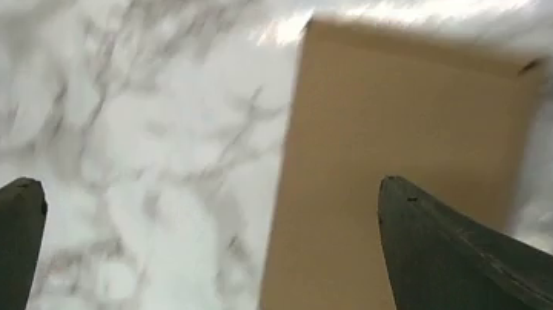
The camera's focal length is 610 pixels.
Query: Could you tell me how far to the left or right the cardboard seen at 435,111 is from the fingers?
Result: The TCP must translate sideways to align with the cardboard seen at 435,111, by 7.5 centimeters to the right.
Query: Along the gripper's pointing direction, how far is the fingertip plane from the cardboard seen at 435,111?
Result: Along the tool axis, the cardboard seen at 435,111 sits beyond the tool tip by 5.0 centimeters.
